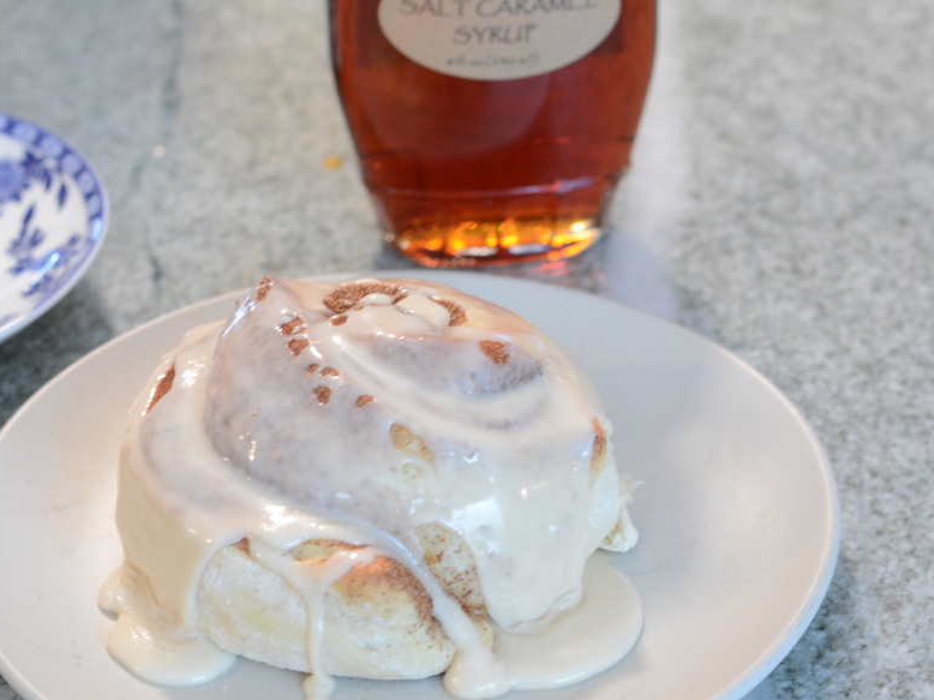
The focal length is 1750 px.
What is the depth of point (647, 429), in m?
0.44
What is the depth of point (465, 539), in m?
0.37
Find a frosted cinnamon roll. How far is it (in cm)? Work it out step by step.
Position in the image: (367, 498)
Edges: (123, 489), (622, 508)
Size in the image = √((622 − 123)² + (508 − 489)²) = 499 px
Actual size ≈ 10.8 cm
Depth = focal length × actual size ÷ size in the image = 1750 × 10.8 ÷ 499 = 37.9 cm
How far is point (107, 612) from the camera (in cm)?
39.1
